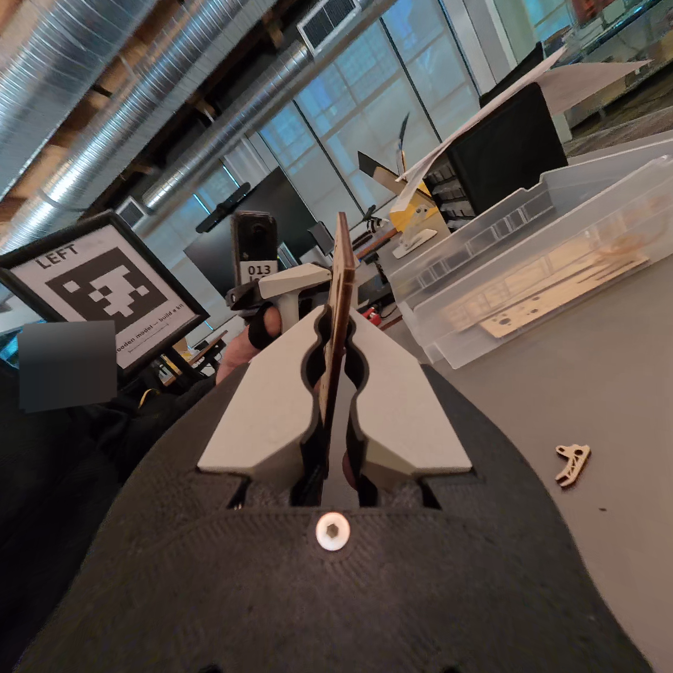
Is the distance from the camera to the spot at pixel (437,291) greater than the distance to the spot at pixel (297,252)? Nope
Is the spot at pixel (491,365) nearer than 0.15 m to the camera or not? Nope
depth of the spot at pixel (170,22) relative to the spot at pixel (240,358), how much more
In m, please. About 2.09 m
The spot at pixel (183,43) is further than the spot at pixel (97,10) by how much (m)? About 0.55 m
How far do you reckon the spot at pixel (183,43) is from the spot at pixel (297,252) (m)? About 2.05 m
Determine the distance from the spot at pixel (491,365) to the spot at pixel (437,291). In m, please. About 0.22 m
